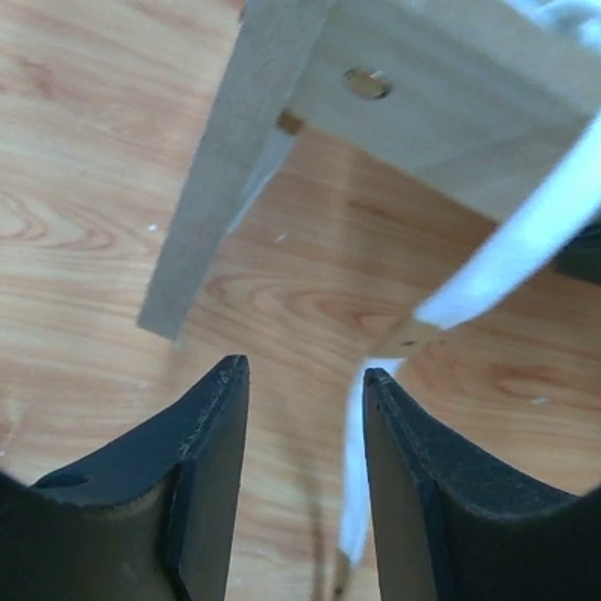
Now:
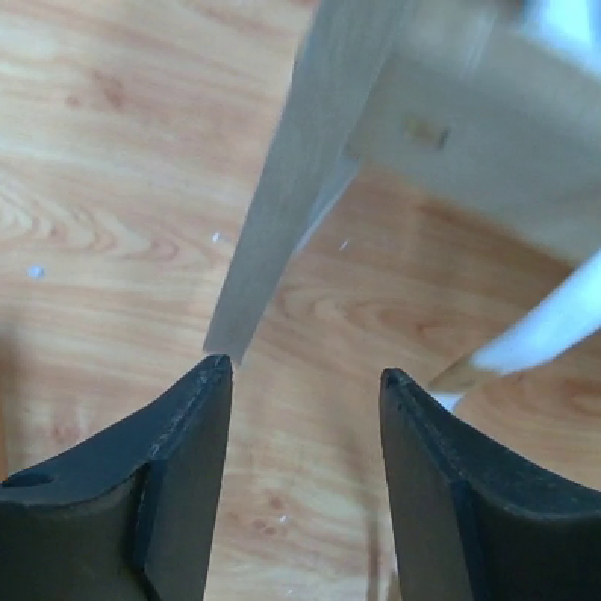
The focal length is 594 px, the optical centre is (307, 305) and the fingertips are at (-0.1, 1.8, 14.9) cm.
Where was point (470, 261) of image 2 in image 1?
[400, 253]
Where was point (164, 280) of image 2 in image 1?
[100, 269]
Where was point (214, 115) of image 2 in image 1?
[146, 107]
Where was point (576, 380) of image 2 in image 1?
[501, 364]
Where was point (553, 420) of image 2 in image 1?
[483, 402]
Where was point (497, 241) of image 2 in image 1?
[422, 232]
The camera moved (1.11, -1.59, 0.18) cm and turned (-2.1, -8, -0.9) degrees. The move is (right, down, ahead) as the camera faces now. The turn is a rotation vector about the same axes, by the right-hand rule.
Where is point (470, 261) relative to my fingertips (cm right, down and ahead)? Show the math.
Same point in image 1: (400, 253)
Lens distortion: small
Without the rotation = (400, 253) rotated by (2.1, 8, 0.9) degrees = (489, 231)
Parallax in y = 231 − 261 = -30 px
Pixels from centre = 231 − 305 = -74 px
Depth = (focal length × move down − pixels from centre × move ahead) ÷ parallax = (594 × (-1.59) − (-74) × 0.18) ÷ (-30) = (-944.46 − (-13.32)) ÷ (-30) = -931.14 ÷ (-30) = 31.0 cm
Right of the camera = (x − centre x) × depth ÷ focal length = (470 − 307) × 31.0 ÷ 594 = 8.5 cm
Down from the camera = (y − centre y) × depth ÷ focal length = (261 − 305) × 31.0 ÷ 594 = -2.3 cm
From the fingertips = (right, down, depth) − fingertips = (8.5, -2.3, 31.0) − (-0.1, 1.8, 14.9) = (8.6, -4.1, 16.1) cm
Between the fingers? no
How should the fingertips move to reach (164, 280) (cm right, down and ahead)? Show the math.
Same point in image 1: (100, 269)
Lens distortion: small
Without the rotation = (100, 269) rotated by (2.1, 8, 0.9) degrees = (190, 246)
Parallax in y = 246 − 280 = -34 px
Pixels from centre = 246 − 305 = -59 px
Depth = (focal length × move down − pixels from centre × move ahead) ÷ parallax = (594 × (-1.59) − (-59) × 0.18) ÷ (-34) = (-944.46 − (-10.62)) ÷ (-34) = -933.84 ÷ (-34) = 27.5 cm
Right of the camera = (x − centre x) × depth ÷ focal length = (164 − 307) × 27.5 ÷ 594 = -6.6 cm
Down from the camera = (y − centre y) × depth ÷ focal length = (280 − 305) × 27.5 ÷ 594 = -1.2 cm
From the fingertips = (right, down, depth) − fingertips = (-6.6, -1.2, 27.5) − (-0.1, 1.8, 14.9) = (-6.5, -3.0, 12.6) cm
Between the fingers? no
